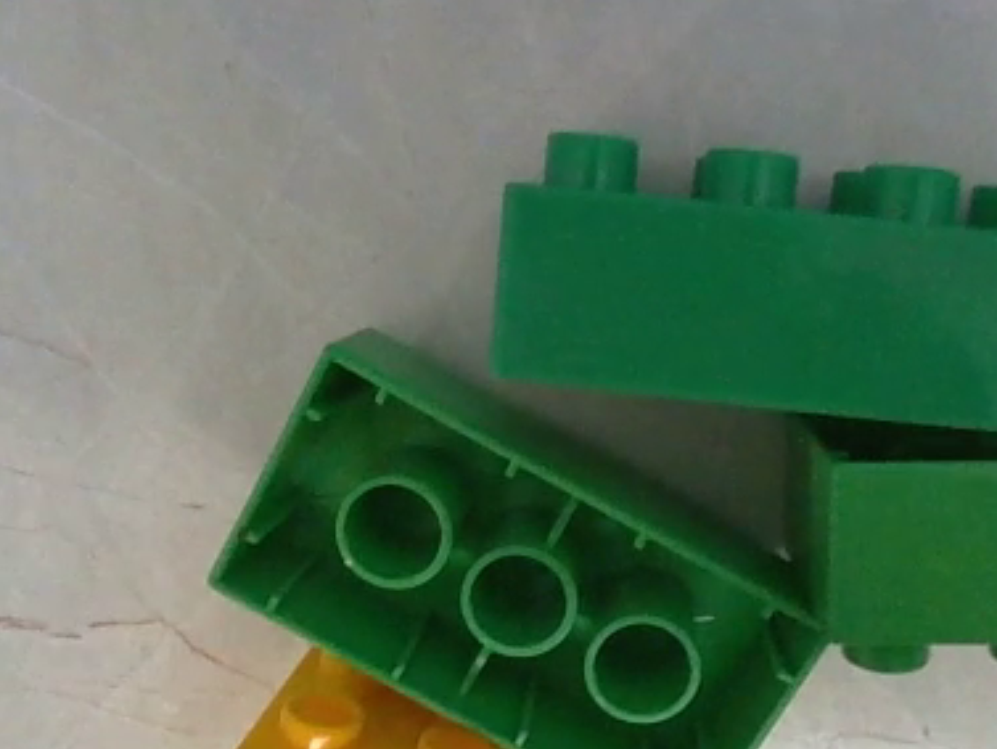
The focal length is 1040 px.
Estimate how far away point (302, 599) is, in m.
0.12
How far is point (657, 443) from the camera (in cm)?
13.4
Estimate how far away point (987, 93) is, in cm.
12.4
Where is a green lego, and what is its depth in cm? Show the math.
Pixel: (429, 533)
Edge pixels: (275, 448), (771, 722)
Size in the image = sqrt((771 - 275)^2 + (722 - 448)^2) = 567 px
Real size ≈ 6.3 cm
Depth = focal length * real size / size in the image = 1040 * 6.3 / 567 = 11.6 cm
